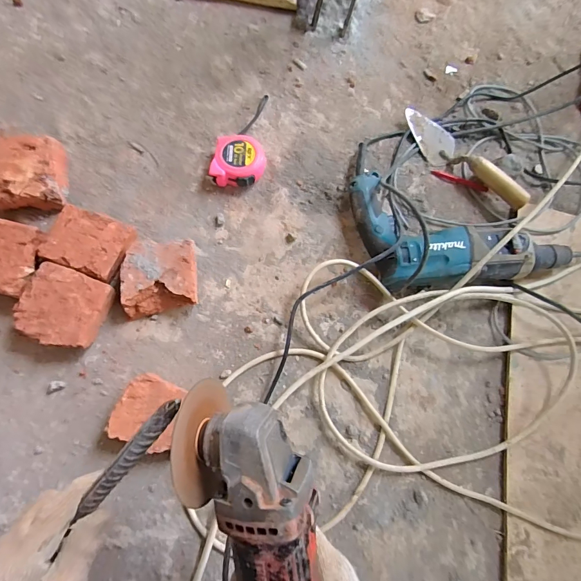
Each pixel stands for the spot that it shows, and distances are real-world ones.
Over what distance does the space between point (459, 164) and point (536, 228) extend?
178 mm

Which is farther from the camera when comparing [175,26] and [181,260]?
[175,26]

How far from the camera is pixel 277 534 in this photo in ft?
0.83

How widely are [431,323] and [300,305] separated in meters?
0.23

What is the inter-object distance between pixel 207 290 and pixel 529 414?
0.55 meters

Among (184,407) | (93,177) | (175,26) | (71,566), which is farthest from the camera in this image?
(175,26)

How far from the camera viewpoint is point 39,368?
54.2 centimetres

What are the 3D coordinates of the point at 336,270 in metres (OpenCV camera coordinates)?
(0.078, -0.033, 0.640)

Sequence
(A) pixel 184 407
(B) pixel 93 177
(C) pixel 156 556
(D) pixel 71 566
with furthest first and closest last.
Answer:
(B) pixel 93 177 → (C) pixel 156 556 → (D) pixel 71 566 → (A) pixel 184 407

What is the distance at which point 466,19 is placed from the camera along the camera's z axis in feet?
2.55

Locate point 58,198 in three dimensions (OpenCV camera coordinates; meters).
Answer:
(-0.350, -0.138, 0.571)

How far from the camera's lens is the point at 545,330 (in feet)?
2.05

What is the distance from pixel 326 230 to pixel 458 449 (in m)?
0.41

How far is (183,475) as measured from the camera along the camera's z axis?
264 millimetres

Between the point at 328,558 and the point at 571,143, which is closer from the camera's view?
the point at 328,558

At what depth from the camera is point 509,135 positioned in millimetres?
740

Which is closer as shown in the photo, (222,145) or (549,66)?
(222,145)

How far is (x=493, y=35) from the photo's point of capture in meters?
0.78

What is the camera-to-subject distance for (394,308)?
62.8cm

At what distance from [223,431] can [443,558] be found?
481mm

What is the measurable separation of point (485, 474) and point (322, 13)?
34.22 inches

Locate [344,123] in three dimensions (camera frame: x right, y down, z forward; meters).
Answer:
(0.100, -0.311, 0.704)

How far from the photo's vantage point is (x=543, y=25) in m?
0.79
